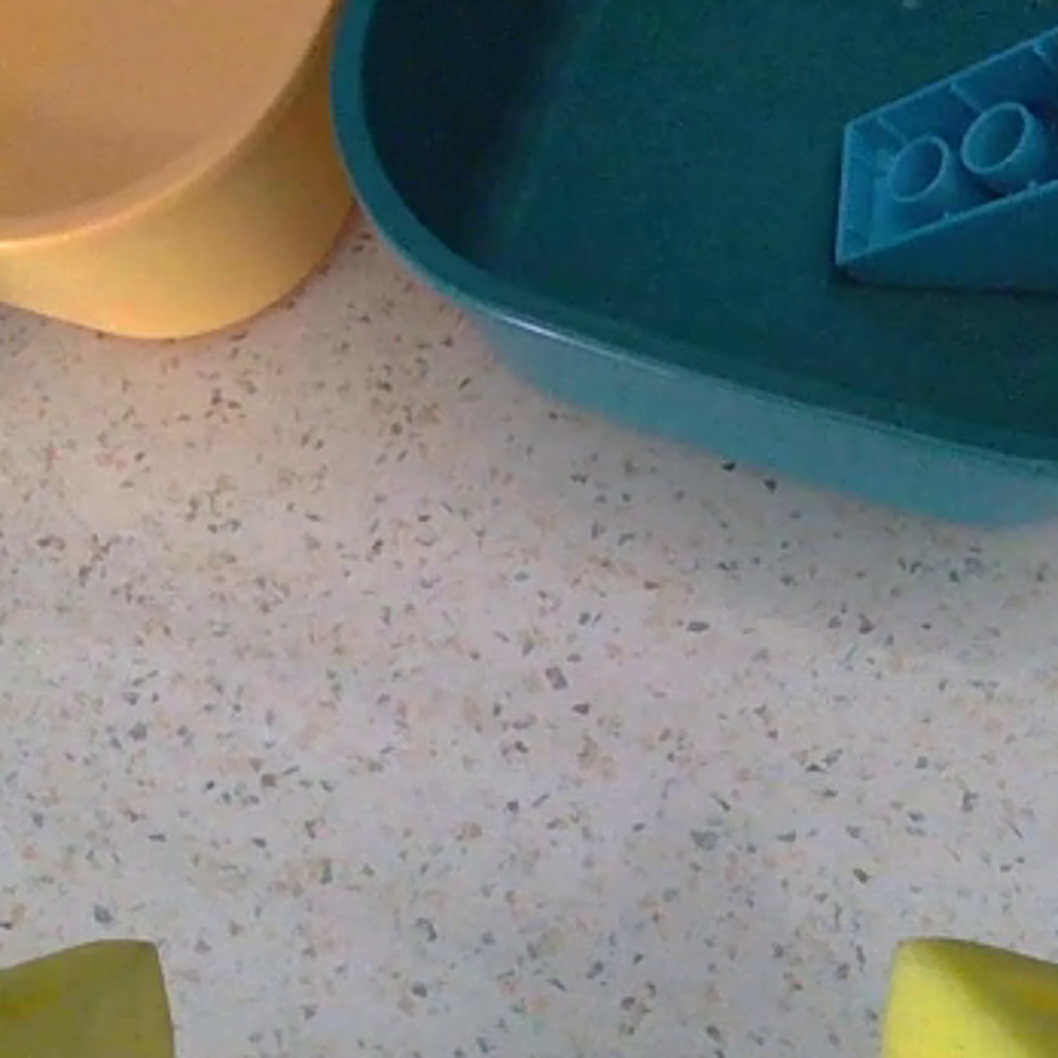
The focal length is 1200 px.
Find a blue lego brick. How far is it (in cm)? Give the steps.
Location: (1019, 178)
Edges: (1007, 50), (1007, 291)
Apparent size = 291 − 50 = 241 px
True size ≈ 4.3 cm
Distance from the camera = focal length × true size ÷ apparent size = 1200 × 4.3 ÷ 241 = 21.4 cm
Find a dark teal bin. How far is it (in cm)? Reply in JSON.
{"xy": [617, 28], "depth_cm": 25.8}
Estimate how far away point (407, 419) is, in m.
0.245
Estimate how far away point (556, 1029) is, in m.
0.210
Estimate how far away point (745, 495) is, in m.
0.230
